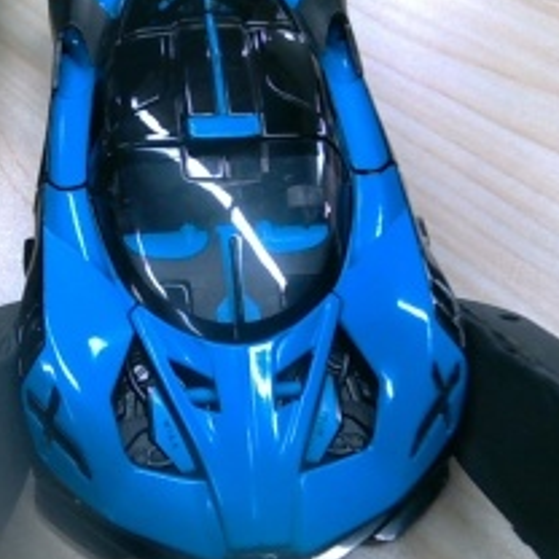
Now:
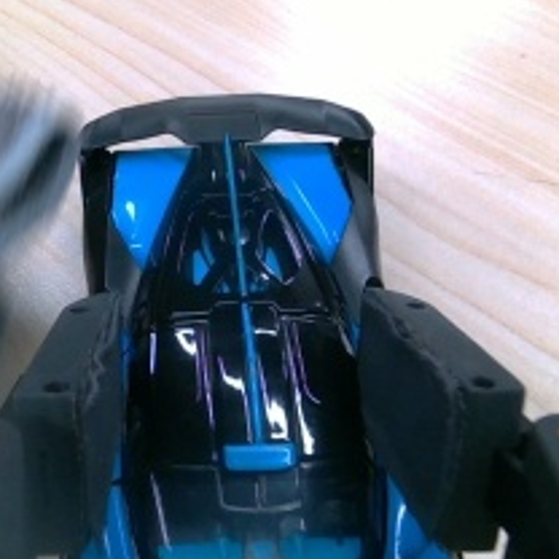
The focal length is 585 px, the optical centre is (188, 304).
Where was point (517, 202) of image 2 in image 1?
[485, 11]
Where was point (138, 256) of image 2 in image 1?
[106, 6]
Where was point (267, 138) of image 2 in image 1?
out of view
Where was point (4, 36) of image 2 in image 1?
out of view
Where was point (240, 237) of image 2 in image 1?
out of view
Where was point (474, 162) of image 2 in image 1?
out of view
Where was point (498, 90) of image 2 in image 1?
out of view
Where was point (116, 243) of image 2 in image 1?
out of view
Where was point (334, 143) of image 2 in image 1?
out of view
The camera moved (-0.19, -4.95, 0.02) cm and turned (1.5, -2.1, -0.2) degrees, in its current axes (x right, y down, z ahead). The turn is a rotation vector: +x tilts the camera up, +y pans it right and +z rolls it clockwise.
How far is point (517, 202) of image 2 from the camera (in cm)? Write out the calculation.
In image 1: (485, 11)
Lens distortion: small
With the camera's turn undone = (485, 11) rotated by (-1.5, 2.1, 0.2) degrees = (509, 26)
Disparity in y = 26 - 202 = -176 px
Pixels from centre = 26 - 304 = -278 px
Depth = (focal length * move down - pixels from centre * move ahead) / disparity = (585 * (-4.95) - (-278) * 0.02) / (-176) = (-2895.75 - (-5.56)) / (-176) = -2890.19 / (-176) = 16.4 cm
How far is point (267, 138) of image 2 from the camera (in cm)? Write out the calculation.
In image 1: out of view, so can't triangulate
Estimated depth: about 13.0 cm
